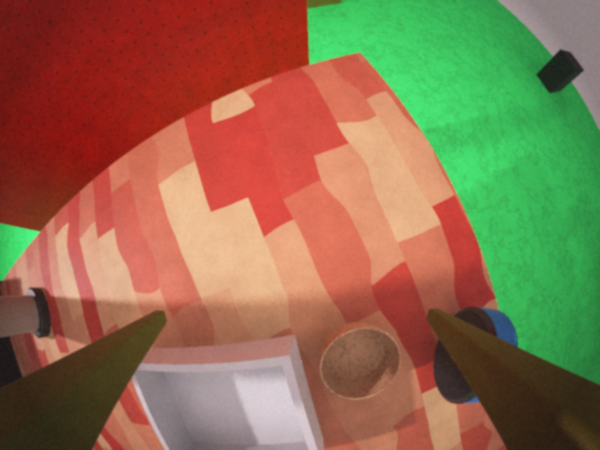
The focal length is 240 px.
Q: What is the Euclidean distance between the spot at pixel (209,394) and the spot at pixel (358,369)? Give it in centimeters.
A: 14.8 cm
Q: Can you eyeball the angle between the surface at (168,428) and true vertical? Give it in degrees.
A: 0 degrees
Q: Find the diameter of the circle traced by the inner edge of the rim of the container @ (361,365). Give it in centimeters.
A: 6.3 cm
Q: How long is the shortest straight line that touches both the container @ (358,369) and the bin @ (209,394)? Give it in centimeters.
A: 1.6 cm
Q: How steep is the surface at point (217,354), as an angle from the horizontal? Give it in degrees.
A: 90 degrees
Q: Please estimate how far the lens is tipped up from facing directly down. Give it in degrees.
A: 10 degrees
